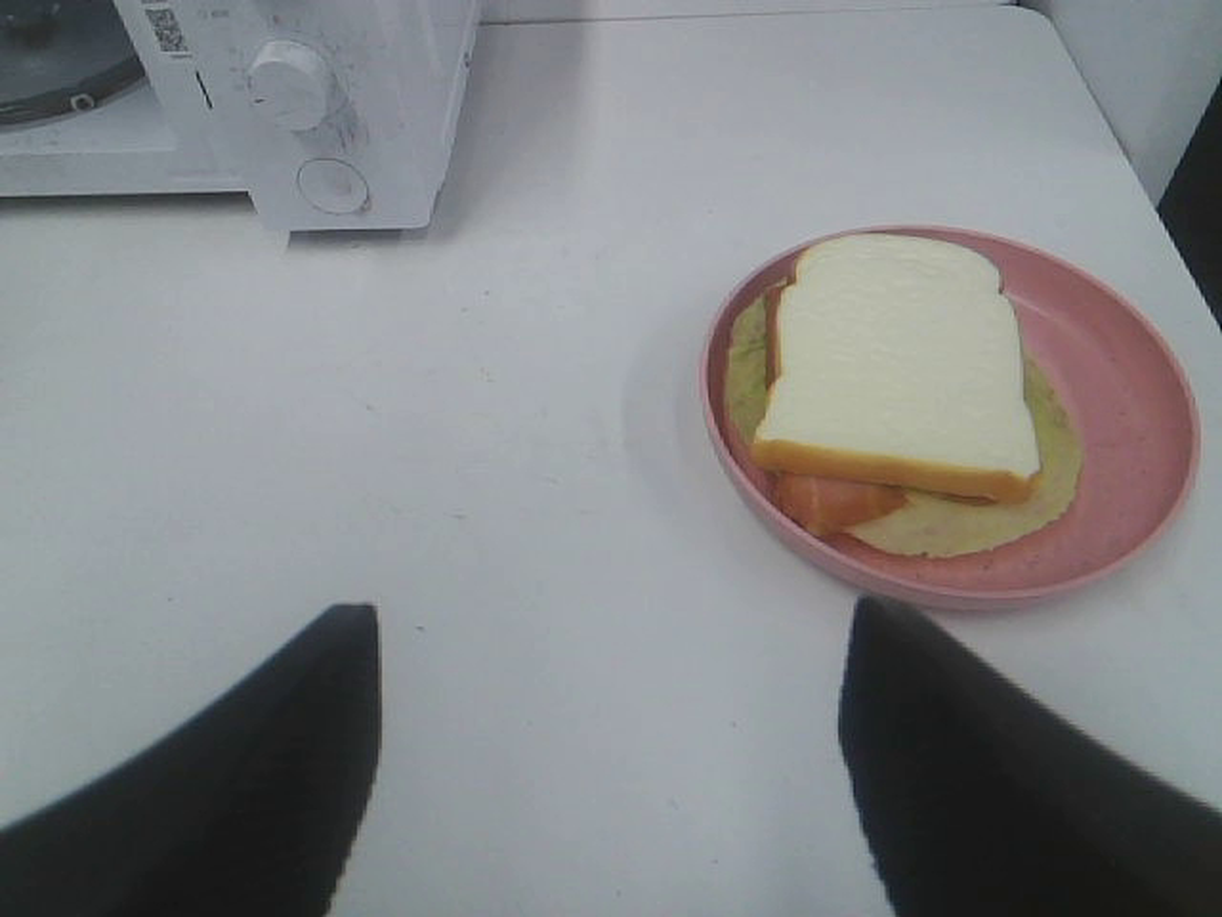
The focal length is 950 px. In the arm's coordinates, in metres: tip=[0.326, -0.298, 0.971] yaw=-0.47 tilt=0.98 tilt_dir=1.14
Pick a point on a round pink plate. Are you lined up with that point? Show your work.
Round pink plate: pixel (1125, 411)
Spot straight below the gripper: below the image
Gap right in the image ≈ 0.225 m
Gap up in the image ≈ 0.207 m
Image right, in the arm's axes = (cos(yaw), sin(yaw)) = (cos(-0.47), sin(-0.47)) = (0.892, -0.453)
Image up, in the arm's axes = (-sin(yaw), cos(yaw)) = (0.453, 0.892)
Move = gap right × image right + gap up × image up = 0.225 × (0.892, -0.453) + 0.207 × (0.453, 0.892) = (0.294, 0.083) m
Target = tip + move = (0.326, -0.298) + (0.294, 0.083) = (0.620, -0.215) m
Length of the move = √(0.294² + 0.083²) = 0.305 m
Lined up (within 0.02 m)? 0.305 ≥ 0.02, so no
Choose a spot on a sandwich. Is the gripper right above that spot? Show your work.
Sandwich: pixel (898, 371)
Spot straight below the gripper: below the image
Gap right in the image ≈ 0.115 m
Gap up in the image ≈ 0.201 m
Image right, in the arm's axes = (cos(yaw), sin(yaw)) = (cos(-0.47), sin(-0.47)) = (0.892, -0.453)
Image up, in the arm's axes = (-sin(yaw), cos(yaw)) = (0.453, 0.892)
Move = gap right × image right + gap up × image up = 0.115 × (0.892, -0.453) + 0.201 × (0.453, 0.892) = (0.194, 0.127) m
Target = tip + move = (0.326, -0.298) + (0.194, 0.127) = (0.520, -0.171) m
Length of the move = √(0.194² + 0.127²) = 0.232 m
Lined up (within 0.02 m)? 0.232 ≥ 0.02, so no
